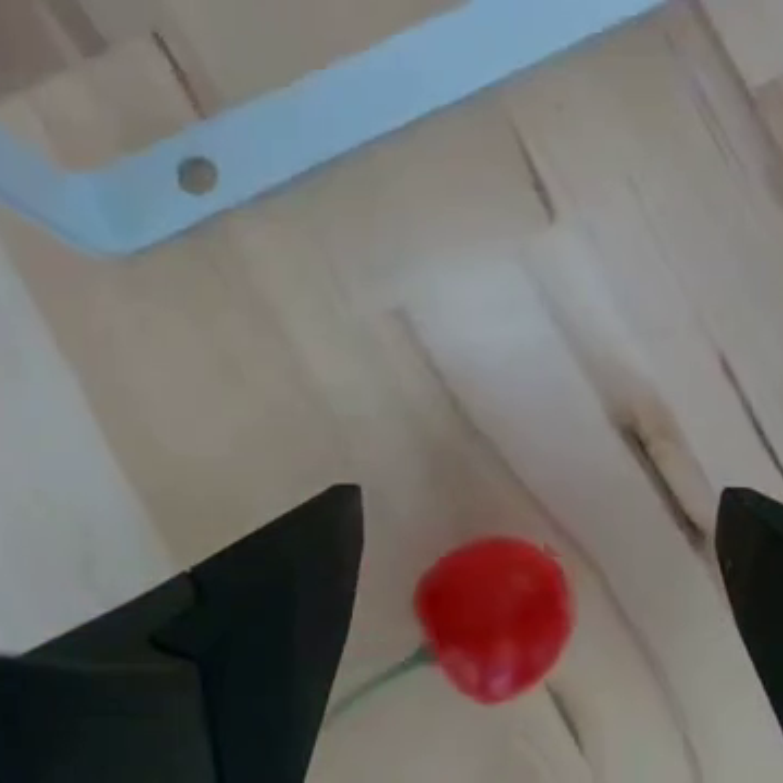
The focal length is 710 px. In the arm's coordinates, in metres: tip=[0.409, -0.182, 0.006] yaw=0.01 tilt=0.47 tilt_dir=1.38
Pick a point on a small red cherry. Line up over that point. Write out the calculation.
Small red cherry: pixel (492, 616)
Going straight down, the gripper lands at: (529, 506)
Offset right in the picture: about -0.008 m
Offset up in the picture: about -0.016 m
Picture right, in the arm's axes = (cos(yaw), sin(yaw)) = (cos(0.01), sin(0.01)) = (1.000, 0.010)
Picture up, in the arm's axes = (-sin(yaw), cos(yaw)) = (-0.010, 1.000)
Move = offset right * picture right + offset up * picture up = -0.008 * (1.000, 0.010) + (-0.016) * (-0.010, 1.000) = (-0.008, -0.016) m
New position = tip + move = (0.409, -0.182) + (-0.008, -0.016) = (0.401, -0.198) m
Distance to move = sqrt((-0.008)^2 + (-0.016)^2) = 0.018 m
Lined up before moving (within 0.02 m)? 0.018 < 0.02, so yes
